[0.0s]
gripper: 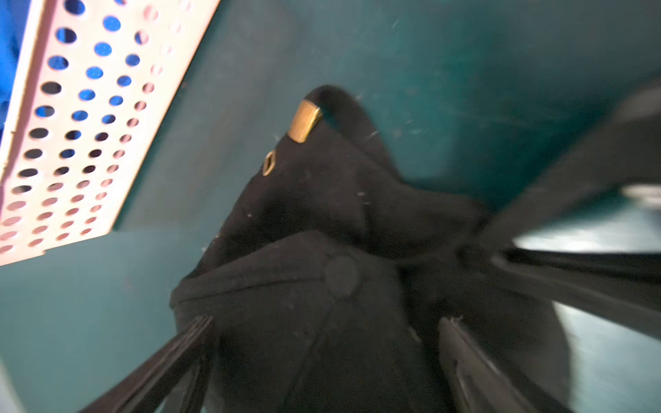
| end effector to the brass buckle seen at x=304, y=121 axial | 7.8 centimeters |
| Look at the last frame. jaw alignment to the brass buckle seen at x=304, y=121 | 1.3 centimeters left, 6.5 centimeters up |
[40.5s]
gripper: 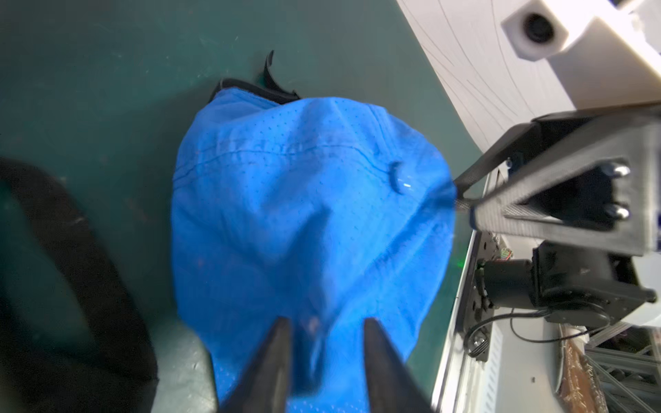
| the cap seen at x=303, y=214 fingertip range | 4.6 centimeters |
